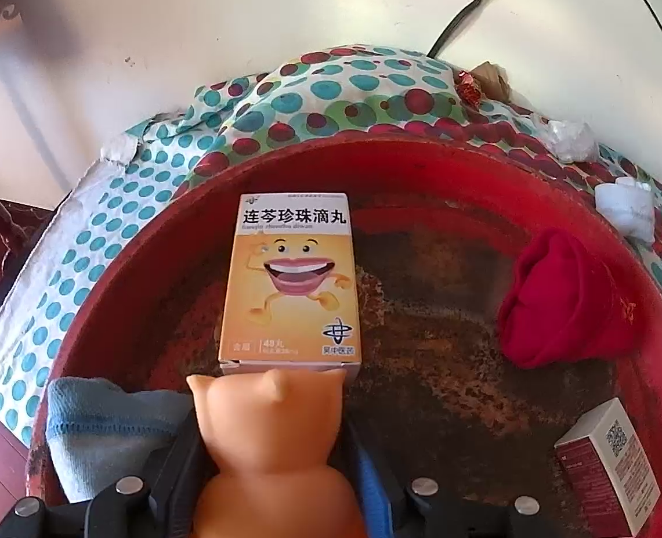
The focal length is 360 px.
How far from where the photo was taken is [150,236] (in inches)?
5.48

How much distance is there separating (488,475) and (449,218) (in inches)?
5.63

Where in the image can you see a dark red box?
[607,467]

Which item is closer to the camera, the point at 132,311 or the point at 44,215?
the point at 132,311

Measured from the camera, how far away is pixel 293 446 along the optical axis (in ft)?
0.29

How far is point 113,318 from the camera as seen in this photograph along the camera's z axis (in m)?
0.12

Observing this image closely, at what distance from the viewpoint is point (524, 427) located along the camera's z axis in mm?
136

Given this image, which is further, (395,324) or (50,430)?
(395,324)

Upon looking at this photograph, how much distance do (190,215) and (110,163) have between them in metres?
0.46

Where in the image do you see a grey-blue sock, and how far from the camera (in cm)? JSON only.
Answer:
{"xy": [94, 431], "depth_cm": 8.3}

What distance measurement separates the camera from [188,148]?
46.1 cm

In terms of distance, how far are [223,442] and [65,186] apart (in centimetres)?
104.4

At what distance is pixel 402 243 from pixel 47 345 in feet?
1.22

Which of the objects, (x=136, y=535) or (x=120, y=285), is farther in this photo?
(x=120, y=285)

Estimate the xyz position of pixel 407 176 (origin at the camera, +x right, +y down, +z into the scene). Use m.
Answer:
(0.046, -0.055, 0.205)

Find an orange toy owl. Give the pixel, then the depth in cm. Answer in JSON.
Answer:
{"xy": [274, 477], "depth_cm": 8.3}

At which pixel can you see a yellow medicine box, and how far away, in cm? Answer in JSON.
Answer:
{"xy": [288, 281], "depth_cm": 13.7}

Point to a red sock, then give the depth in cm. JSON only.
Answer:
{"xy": [565, 298], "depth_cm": 12.4}

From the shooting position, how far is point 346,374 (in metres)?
0.12

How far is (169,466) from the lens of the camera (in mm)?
72

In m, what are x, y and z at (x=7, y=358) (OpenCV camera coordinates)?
(-0.372, 0.090, 0.276)

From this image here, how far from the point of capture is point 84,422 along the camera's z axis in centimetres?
8.3
